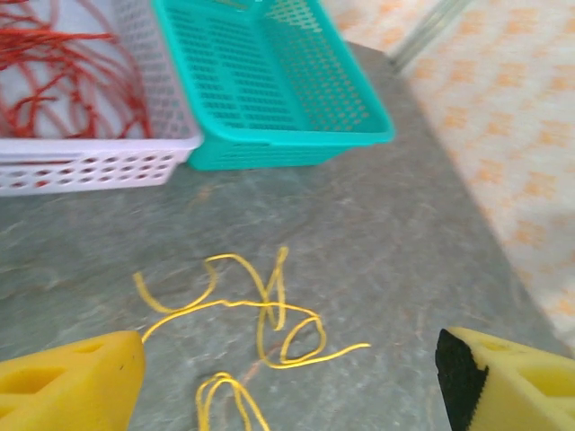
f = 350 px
Where does the white lattice basket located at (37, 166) sit, left or right, with respect to the gripper? Answer: Left.
depth from camera for the white lattice basket
Answer in inches. Answer: 9.6 inches.
